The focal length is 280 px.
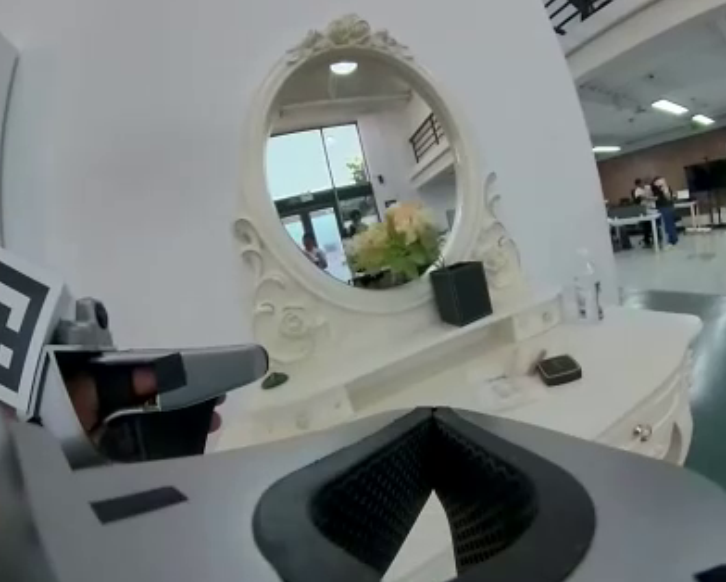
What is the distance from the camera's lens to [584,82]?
6.369ft

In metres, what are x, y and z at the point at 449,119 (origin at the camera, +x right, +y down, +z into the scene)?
(0.196, -0.431, 0.603)

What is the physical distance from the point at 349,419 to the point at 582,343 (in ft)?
1.61

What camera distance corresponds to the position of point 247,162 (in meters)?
0.55

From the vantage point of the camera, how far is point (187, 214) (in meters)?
0.55

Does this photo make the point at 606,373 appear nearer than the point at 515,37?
Yes

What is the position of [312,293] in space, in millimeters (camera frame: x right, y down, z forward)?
(-105, 6, 593)

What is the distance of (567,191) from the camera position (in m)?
0.72

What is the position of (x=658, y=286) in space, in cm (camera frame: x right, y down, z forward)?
(332.6, 1.4, 207.4)

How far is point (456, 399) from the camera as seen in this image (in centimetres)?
46.3

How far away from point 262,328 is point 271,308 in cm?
4.5

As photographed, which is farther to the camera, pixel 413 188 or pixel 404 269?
pixel 413 188

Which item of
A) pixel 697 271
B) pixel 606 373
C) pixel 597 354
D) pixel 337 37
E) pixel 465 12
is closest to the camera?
pixel 606 373

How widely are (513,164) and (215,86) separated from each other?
0.77 meters

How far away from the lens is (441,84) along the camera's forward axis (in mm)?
576

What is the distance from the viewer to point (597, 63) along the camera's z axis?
59.31 inches

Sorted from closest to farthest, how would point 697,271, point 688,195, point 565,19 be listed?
point 565,19, point 697,271, point 688,195

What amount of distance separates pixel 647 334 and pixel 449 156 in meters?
0.64

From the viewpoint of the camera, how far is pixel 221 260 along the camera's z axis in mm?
570

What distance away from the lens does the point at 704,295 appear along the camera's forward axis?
1472 millimetres

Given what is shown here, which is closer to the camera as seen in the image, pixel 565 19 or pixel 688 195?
pixel 565 19

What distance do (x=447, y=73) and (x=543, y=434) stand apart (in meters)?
0.82

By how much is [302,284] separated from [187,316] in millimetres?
251
